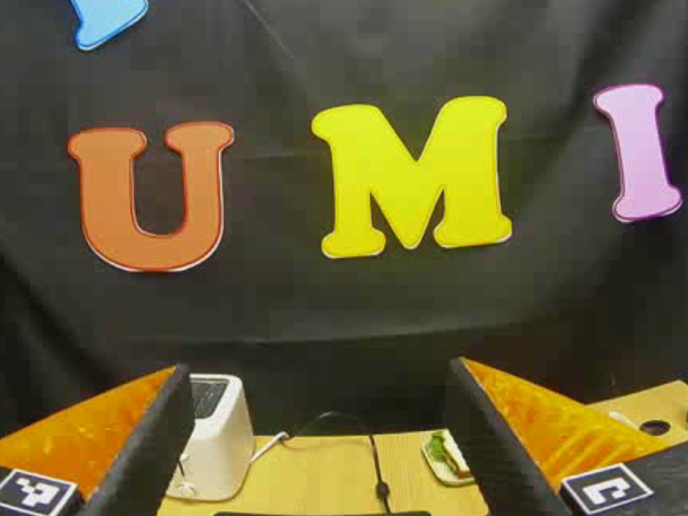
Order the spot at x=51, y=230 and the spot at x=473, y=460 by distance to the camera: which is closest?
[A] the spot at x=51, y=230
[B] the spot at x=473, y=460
B
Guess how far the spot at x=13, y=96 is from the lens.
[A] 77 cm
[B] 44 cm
A
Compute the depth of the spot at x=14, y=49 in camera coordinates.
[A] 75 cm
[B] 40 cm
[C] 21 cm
A
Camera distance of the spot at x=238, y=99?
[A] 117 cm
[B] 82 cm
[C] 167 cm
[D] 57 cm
B
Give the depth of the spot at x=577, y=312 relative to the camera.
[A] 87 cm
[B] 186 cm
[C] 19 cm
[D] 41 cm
A
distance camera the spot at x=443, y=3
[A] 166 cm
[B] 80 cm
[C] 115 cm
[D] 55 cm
B
